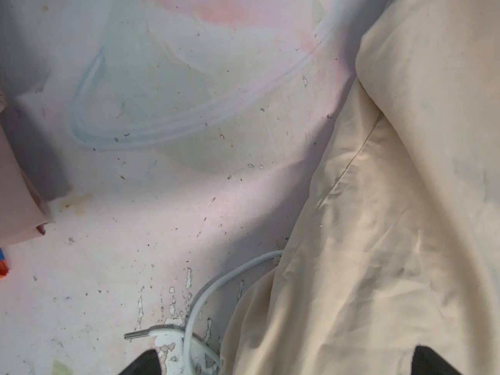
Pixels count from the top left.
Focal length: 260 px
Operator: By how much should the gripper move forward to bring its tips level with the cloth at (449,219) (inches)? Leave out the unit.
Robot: 4.4
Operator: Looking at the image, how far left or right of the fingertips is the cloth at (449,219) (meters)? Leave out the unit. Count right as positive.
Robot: 0.129
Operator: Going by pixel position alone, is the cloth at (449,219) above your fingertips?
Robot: yes
